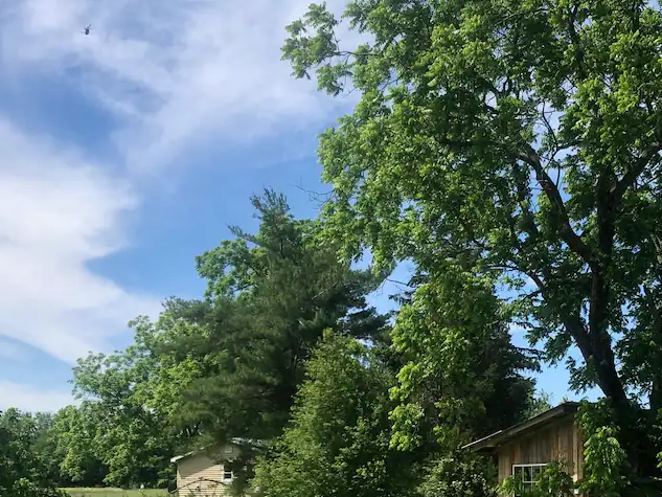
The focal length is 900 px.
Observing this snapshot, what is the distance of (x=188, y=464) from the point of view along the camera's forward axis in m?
59.3

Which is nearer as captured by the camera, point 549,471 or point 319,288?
point 549,471

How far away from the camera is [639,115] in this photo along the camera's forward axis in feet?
42.7

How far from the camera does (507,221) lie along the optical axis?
49.7 ft

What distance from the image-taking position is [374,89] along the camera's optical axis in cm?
1721

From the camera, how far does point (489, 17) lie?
599 inches

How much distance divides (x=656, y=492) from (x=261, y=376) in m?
29.1

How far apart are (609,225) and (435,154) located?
10.7 feet

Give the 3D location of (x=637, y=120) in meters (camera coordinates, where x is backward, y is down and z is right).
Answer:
(-13.01, -1.93, 4.54)

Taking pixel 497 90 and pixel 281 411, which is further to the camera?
pixel 281 411

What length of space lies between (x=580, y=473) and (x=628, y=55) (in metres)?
8.13

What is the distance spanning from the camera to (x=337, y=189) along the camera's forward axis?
1759 cm

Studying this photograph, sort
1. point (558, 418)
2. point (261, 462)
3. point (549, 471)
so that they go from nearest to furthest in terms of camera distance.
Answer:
point (549, 471) → point (558, 418) → point (261, 462)

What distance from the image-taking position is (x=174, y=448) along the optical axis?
71.4m

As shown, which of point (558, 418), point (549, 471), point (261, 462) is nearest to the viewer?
point (549, 471)

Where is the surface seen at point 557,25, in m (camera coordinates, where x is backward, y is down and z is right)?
(-15.11, -3.76, 3.83)

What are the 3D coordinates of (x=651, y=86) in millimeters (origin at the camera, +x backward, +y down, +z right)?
(-12858, -2409, 4688)

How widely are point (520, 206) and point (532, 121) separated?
1.48 metres

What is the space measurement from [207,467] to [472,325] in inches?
1814

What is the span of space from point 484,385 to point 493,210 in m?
23.5

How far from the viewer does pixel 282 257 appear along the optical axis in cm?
4817

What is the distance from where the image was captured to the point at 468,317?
1432cm

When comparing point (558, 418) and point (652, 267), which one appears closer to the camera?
point (652, 267)
